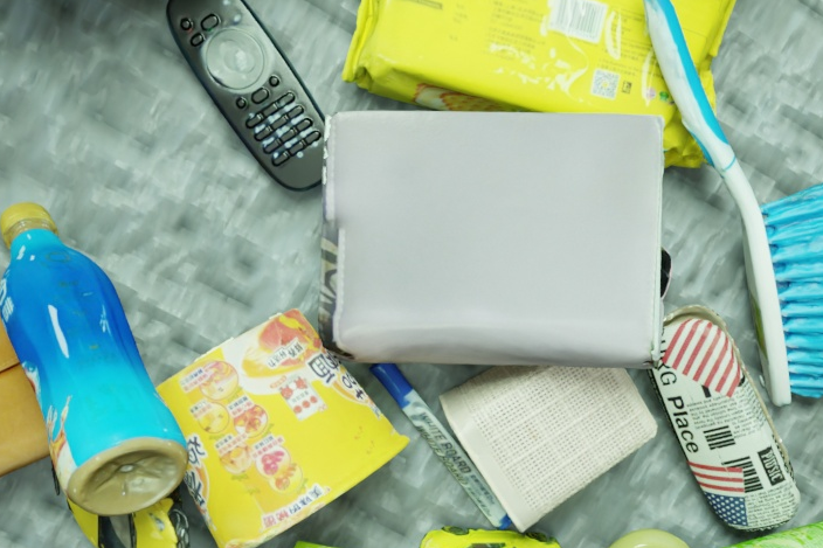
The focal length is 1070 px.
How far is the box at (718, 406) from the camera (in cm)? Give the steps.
Edge pixels: (670, 313), (770, 530)
Real size ≈ 16.0 cm
Size in pixels = sqrt((770 - 670)^2 + (530 - 313)^2) = 239 px
Distance from the camera = focal length * real size / size in pixels = 1070 * 16.0 / 239 = 71.6 cm
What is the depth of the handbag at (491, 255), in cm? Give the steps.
Edge pixels: (322, 238), (661, 238)
Real size ≈ 20.0 cm
Size in pixels = 661 - 322 = 339 px
Distance from the camera = focal length * real size / size in pixels = 1070 * 20.0 / 339 = 63.1 cm
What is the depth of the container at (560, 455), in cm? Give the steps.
Edge pixels: (476, 469), (625, 370)
Real size ≈ 11.7 cm
Size in pixels = sqrt((625 - 476)^2 + (469 - 370)^2) = 179 px
Distance from the camera = focal length * real size / size in pixels = 1070 * 11.7 / 179 = 69.9 cm
